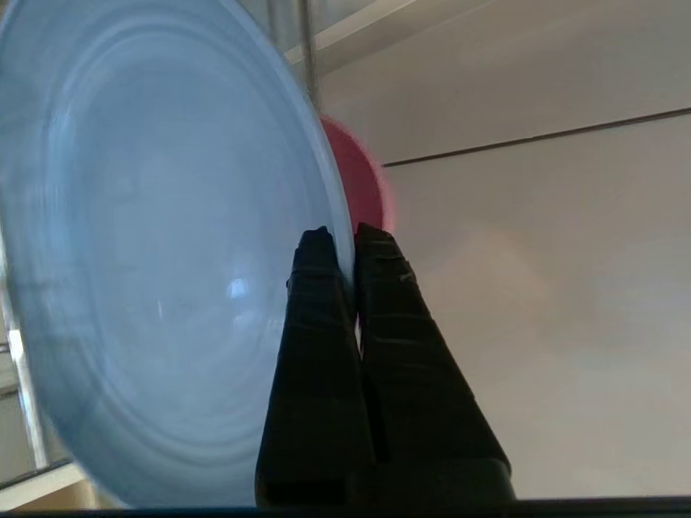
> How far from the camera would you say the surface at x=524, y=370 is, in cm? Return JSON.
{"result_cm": 32.9}
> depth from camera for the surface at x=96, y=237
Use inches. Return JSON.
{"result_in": 7.9}
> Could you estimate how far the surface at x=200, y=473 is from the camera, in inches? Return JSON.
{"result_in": 6.9}
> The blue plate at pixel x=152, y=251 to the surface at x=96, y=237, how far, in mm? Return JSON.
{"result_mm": 35}
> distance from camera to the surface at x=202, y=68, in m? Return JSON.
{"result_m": 0.154}
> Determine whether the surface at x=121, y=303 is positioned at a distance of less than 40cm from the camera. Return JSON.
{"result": true}
